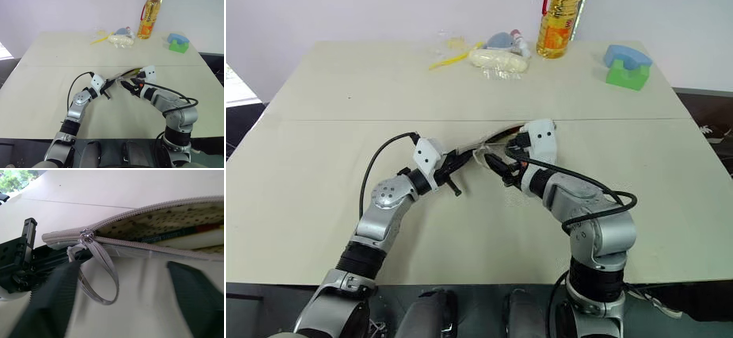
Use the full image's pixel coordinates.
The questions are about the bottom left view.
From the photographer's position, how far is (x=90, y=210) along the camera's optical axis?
32.0 cm

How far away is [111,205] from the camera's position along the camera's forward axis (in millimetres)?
305

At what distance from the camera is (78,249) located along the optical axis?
140 millimetres

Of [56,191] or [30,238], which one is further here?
[56,191]

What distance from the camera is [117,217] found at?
11.5 centimetres

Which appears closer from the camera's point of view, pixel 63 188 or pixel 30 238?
pixel 30 238

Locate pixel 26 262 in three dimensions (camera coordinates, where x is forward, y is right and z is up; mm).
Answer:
(144, -89, -9)

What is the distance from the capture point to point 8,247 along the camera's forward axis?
147mm

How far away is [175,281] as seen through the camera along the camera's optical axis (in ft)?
0.29

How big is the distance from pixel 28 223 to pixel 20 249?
0.161 ft

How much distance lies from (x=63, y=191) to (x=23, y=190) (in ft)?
0.95

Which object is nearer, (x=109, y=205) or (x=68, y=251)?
(x=68, y=251)

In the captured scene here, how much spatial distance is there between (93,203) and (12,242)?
22.1 centimetres

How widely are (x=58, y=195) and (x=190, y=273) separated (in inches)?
18.07

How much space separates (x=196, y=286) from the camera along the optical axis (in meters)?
0.07

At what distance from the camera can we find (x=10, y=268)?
0.13 meters

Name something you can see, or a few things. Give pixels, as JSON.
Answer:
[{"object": "highlighter", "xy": [190, 241]}, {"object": "red marker", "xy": [208, 226]}]

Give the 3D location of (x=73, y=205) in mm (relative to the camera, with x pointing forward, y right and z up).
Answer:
(360, -100, 125)
